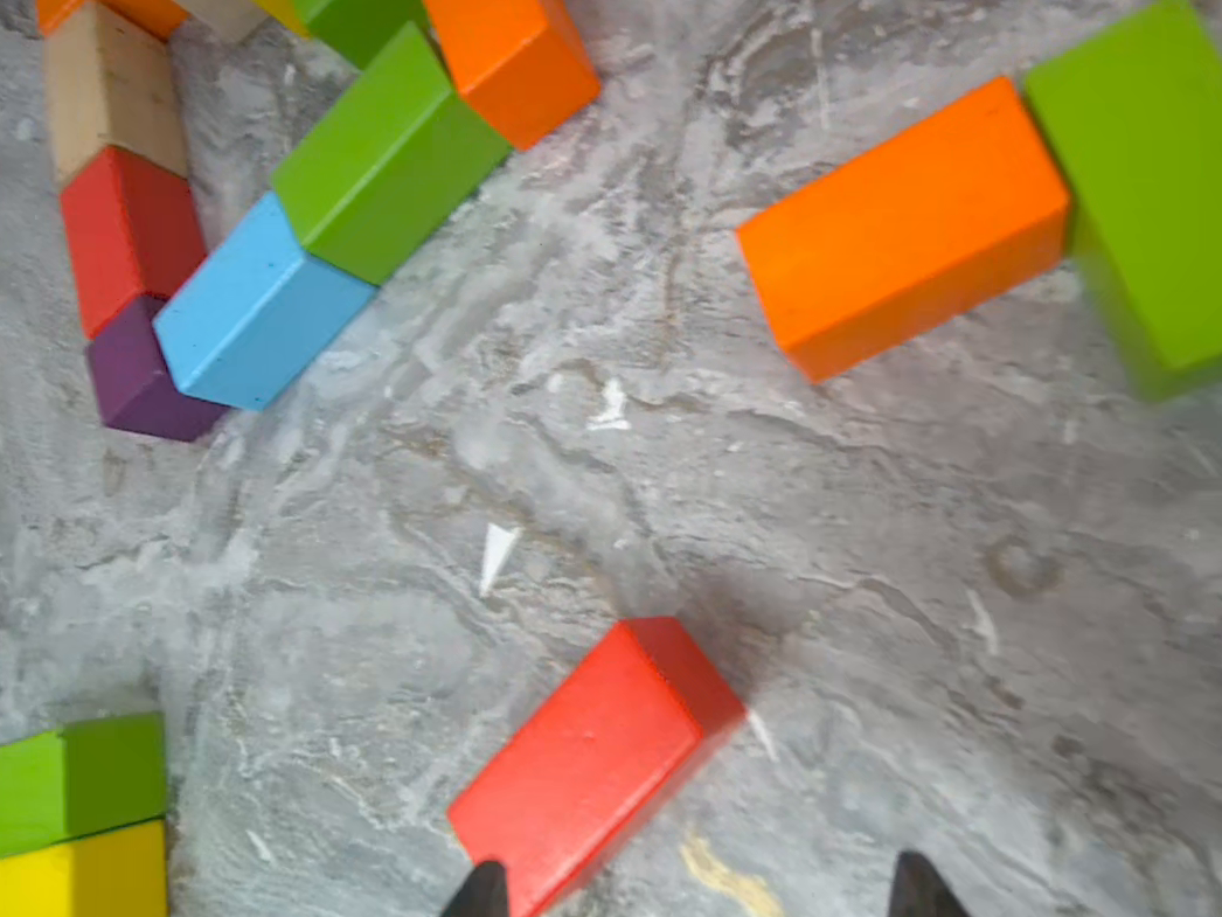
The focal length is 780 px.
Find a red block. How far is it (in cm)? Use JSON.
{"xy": [637, 717], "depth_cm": 16.1}
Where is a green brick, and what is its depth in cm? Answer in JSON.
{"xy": [44, 791], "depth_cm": 22.7}
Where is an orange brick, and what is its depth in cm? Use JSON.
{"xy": [925, 226], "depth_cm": 15.3}
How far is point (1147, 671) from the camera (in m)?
0.154
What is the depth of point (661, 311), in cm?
20.6
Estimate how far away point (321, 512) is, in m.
0.241
